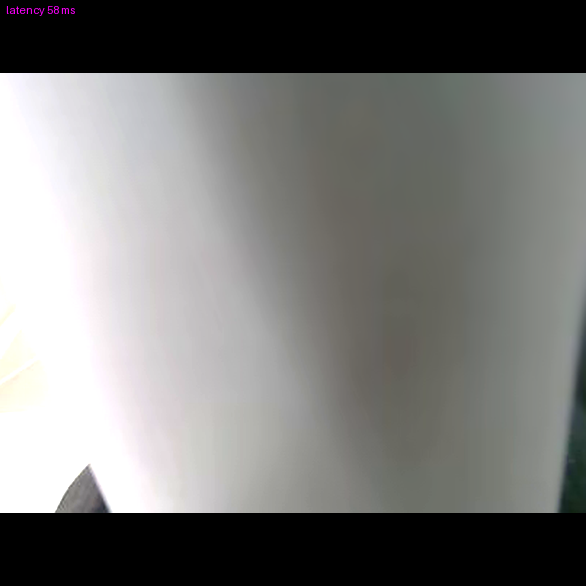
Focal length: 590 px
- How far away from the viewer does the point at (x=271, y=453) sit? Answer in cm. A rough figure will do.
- 5 cm
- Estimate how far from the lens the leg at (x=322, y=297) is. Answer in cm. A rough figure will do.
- 5 cm
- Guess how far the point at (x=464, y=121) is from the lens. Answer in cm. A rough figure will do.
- 4 cm
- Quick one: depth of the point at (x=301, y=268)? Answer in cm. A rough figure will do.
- 5 cm
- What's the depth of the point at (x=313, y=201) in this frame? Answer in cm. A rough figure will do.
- 4 cm
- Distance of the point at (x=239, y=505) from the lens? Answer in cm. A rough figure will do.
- 6 cm
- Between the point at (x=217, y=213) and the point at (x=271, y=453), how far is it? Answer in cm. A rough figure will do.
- 2 cm
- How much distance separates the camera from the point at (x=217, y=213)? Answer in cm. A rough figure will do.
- 4 cm
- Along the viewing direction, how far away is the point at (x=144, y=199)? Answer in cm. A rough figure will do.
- 4 cm
